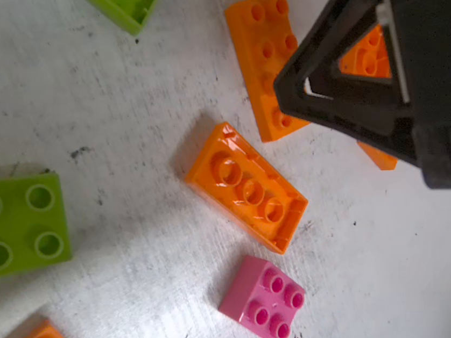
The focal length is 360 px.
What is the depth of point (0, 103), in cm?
12.8
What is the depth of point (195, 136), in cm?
17.0
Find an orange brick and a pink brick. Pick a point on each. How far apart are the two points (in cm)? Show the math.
Orange brick: pixel (231, 175), depth ≈ 17.1 cm
Pink brick: pixel (263, 301), depth ≈ 17.4 cm
Difference across the image ≈ 5.9 cm
Depth difference = 17.4 - 17.1 = 0.3 cm
Straight-line distance = sqrt(difference across the image^2 + depth difference^2) = sqrt(5.9^2 + 0.3^2) = 5.9 cm
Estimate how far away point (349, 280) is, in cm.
23.4
